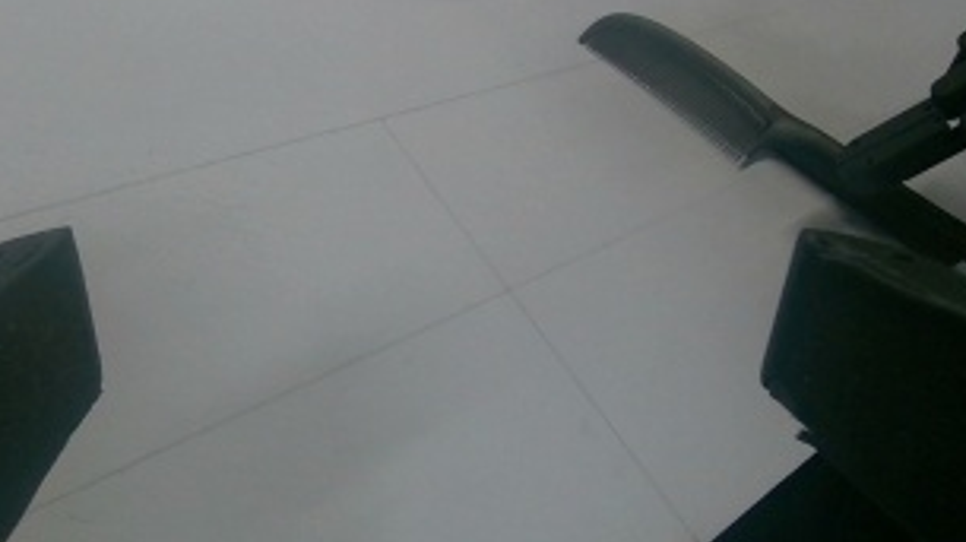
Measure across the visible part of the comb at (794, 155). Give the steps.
True span ≈ 20.7 cm
Endpoints: (597, 24), (956, 262)
Span in the image = √((956 - 597)² + (262 - 24)²) = 431 px
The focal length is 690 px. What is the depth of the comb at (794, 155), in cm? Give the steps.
Depth = focal length × true span / span in the image = 690 × 20.7 / 431 = 33.1 cm
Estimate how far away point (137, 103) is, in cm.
25.9
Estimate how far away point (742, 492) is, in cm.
23.7
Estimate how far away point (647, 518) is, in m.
0.22
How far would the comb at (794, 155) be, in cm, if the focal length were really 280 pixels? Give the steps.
Depth = focal length × true span / span in the image = 280 × 20.7 / 431 = 13.4 cm
